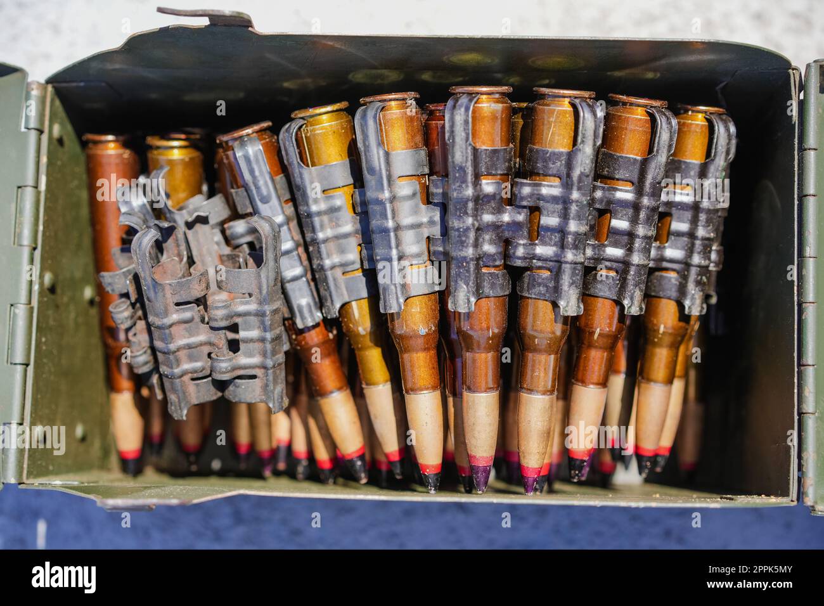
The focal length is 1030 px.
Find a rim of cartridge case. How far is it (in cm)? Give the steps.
Position in the image: (481, 90)
Edges: (449, 89), (511, 90)
Size in pixels = √((511 − 449)² + (90 − 89)²) = 62 px
True size ≈ 2.2 cm
Distance from the camera = focal length × true size / size in pixels = 1030 × 2.2 / 62 = 36.5 cm
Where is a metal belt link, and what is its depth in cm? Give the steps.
Position in the image: (477, 212)
Edges: (469, 93), (474, 307)
Size in pixels = √((474 − 469)² + (307 − 93)²) = 214 px
True size ≈ 7.6 cm
Distance from the camera = focal length × true size / size in pixels = 1030 × 7.6 / 214 = 36.6 cm
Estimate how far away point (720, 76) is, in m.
0.389
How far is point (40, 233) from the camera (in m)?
0.394
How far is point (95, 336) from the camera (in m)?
0.436
